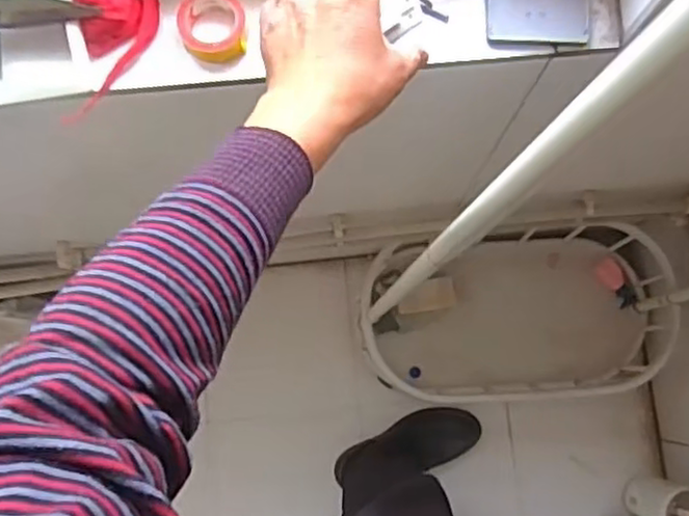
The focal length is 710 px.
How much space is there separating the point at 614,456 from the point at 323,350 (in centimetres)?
63.7

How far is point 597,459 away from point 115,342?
1305 mm

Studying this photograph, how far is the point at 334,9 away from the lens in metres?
0.49

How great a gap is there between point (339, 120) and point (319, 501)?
1.18 meters

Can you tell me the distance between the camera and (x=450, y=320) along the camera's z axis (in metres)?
1.46

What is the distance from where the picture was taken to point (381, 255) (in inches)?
48.02

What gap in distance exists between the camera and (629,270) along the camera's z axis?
1.43 metres

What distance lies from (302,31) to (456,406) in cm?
105.8

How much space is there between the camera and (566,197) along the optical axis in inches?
44.28

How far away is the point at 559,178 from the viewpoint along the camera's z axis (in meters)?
1.11

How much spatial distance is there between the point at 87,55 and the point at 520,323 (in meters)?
1.10

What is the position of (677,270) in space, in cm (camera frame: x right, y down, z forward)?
(59.6, 2.2, 122.9)

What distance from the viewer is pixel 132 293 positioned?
339 mm

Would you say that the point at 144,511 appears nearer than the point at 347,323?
Yes

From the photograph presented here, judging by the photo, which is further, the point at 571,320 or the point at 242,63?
the point at 571,320

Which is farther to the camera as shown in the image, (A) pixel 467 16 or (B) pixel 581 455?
(B) pixel 581 455

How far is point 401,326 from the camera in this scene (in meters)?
1.43

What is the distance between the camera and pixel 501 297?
1.47 m

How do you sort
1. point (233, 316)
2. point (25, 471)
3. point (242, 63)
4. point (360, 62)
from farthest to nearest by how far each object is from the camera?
point (242, 63) → point (360, 62) → point (233, 316) → point (25, 471)

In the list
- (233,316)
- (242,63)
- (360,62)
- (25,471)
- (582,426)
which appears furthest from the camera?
(582,426)

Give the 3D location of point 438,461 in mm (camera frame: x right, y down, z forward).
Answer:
(191, 413, 1413)

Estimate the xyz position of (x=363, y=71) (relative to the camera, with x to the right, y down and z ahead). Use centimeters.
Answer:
(1.3, -12.5, 48.0)

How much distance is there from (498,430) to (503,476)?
0.317 ft
